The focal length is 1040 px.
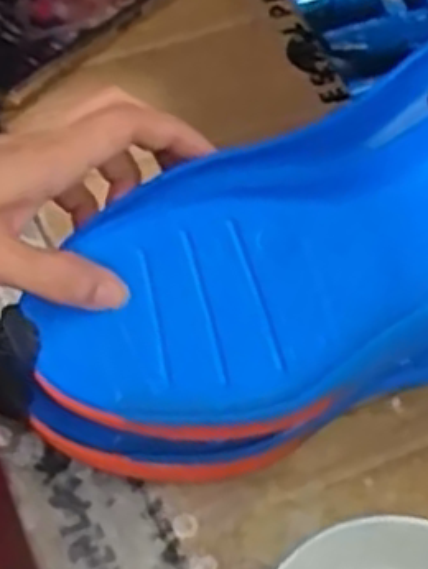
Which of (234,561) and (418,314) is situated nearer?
(418,314)

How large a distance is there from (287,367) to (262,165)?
0.281ft

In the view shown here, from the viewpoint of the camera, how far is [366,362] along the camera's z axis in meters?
0.38

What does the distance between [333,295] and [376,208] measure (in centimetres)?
3.6

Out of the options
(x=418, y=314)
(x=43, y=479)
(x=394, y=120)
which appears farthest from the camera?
(x=43, y=479)

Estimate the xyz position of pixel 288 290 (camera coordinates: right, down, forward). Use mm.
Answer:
(29, 2, 395)

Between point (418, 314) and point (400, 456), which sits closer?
point (418, 314)

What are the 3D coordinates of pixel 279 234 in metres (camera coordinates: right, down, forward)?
(0.025, -0.019, 0.403)

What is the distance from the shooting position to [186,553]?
0.43 m

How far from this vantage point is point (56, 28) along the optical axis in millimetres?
574

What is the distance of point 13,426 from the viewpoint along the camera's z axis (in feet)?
1.54

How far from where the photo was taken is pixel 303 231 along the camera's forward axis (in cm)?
39.8

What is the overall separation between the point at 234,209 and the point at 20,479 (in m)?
0.15

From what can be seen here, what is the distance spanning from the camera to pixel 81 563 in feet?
1.44

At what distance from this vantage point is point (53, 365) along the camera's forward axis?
0.41 m

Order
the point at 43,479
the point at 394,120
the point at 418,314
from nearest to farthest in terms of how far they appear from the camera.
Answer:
the point at 418,314, the point at 394,120, the point at 43,479

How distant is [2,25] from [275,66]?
0.490ft

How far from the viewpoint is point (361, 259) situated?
38.5 centimetres

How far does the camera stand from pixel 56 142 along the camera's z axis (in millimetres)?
407

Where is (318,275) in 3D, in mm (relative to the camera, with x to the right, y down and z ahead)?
(39, -3, 391)

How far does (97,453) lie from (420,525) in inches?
5.37
